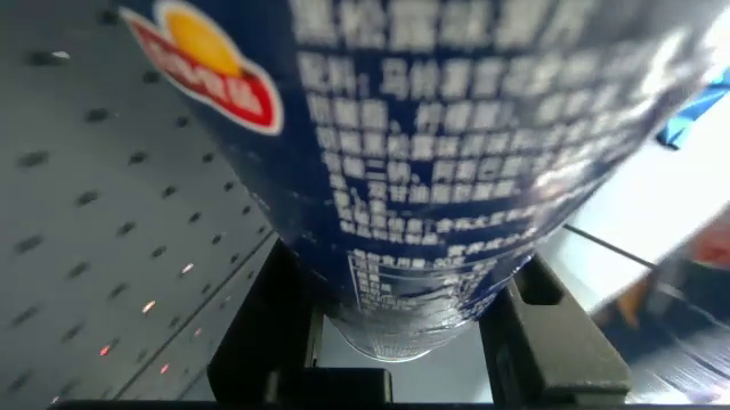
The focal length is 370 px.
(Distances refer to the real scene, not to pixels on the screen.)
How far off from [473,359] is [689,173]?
9.77 inches

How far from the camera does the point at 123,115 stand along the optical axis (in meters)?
0.149

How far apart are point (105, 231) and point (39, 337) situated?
5.1cm

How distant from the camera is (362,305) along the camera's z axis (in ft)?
0.233

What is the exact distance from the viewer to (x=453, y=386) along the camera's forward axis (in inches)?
9.40

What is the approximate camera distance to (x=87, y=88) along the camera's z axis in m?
0.135

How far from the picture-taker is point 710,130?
0.341 meters

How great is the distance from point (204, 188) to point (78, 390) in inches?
4.57

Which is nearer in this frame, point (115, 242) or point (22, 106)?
point (22, 106)

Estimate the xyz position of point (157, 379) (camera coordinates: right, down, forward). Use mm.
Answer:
(-123, 103, 224)

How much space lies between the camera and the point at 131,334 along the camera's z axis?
0.197 metres

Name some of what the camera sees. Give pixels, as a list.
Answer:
- can [434,171]

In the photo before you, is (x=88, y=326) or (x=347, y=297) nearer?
(x=347, y=297)

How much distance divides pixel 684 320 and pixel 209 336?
9.75 inches

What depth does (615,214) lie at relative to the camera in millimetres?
300

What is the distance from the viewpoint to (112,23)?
0.436 ft

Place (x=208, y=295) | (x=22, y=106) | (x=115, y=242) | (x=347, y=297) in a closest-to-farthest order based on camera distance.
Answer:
(x=347, y=297), (x=22, y=106), (x=115, y=242), (x=208, y=295)

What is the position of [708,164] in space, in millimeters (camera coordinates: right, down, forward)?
(292, -37, 319)
